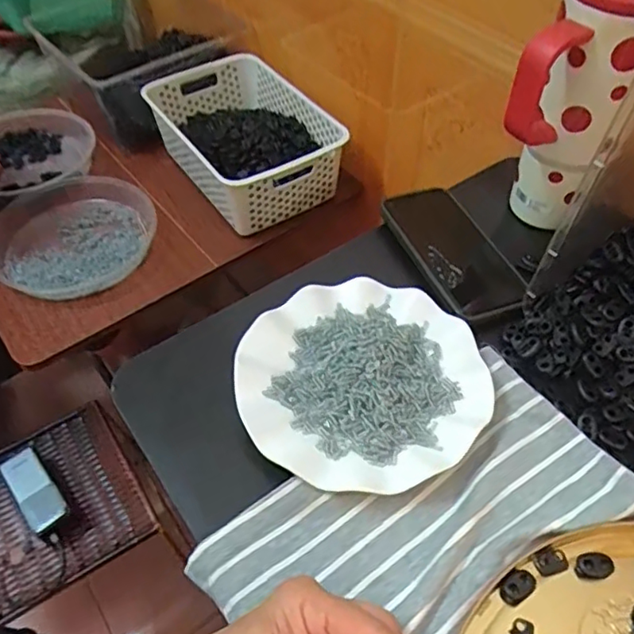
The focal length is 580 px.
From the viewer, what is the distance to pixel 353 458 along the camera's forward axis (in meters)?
0.408

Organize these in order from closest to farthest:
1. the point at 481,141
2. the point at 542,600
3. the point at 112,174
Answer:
the point at 542,600 → the point at 481,141 → the point at 112,174

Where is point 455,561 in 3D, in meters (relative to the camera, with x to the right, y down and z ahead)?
(0.088, 0.155, 0.369)

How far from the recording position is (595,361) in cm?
44.7

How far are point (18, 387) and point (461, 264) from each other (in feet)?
3.449

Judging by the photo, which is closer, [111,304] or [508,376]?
[508,376]

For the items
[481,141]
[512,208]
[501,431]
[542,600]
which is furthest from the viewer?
[481,141]

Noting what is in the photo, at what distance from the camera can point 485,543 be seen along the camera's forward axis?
14.76 inches

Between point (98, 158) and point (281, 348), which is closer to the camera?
point (281, 348)

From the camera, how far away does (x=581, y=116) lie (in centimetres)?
47.4

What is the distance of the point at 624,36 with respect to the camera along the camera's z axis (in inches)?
16.51

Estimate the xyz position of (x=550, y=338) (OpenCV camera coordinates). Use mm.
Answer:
(185, 17, 462)

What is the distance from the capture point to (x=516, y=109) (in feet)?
1.504

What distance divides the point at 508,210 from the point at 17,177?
84.2 centimetres

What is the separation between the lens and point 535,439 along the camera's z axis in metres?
0.424

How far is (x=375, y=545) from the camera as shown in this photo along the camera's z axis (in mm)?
380

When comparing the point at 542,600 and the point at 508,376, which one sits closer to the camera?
the point at 542,600

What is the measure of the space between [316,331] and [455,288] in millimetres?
235

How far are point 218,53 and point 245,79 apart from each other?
60 millimetres

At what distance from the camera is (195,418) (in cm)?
50.4

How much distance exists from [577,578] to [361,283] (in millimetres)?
263

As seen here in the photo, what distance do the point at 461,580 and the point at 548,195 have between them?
1.146 feet

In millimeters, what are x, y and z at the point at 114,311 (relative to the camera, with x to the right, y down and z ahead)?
(-272, -7, 782)
